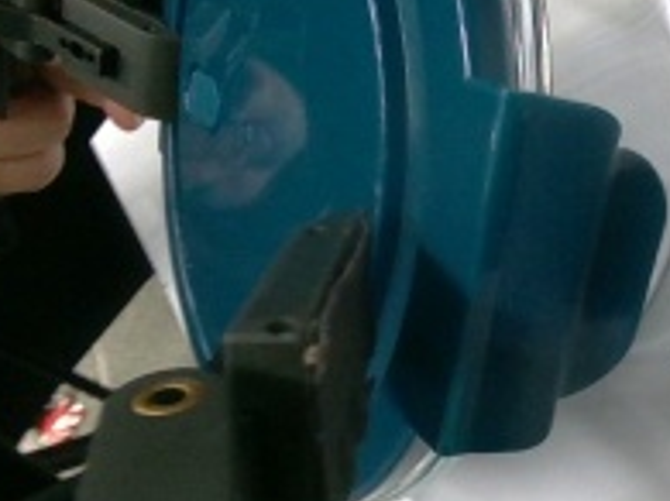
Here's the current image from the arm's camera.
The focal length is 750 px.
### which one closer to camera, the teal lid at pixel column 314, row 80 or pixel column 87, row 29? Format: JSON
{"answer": "teal lid at pixel column 314, row 80"}

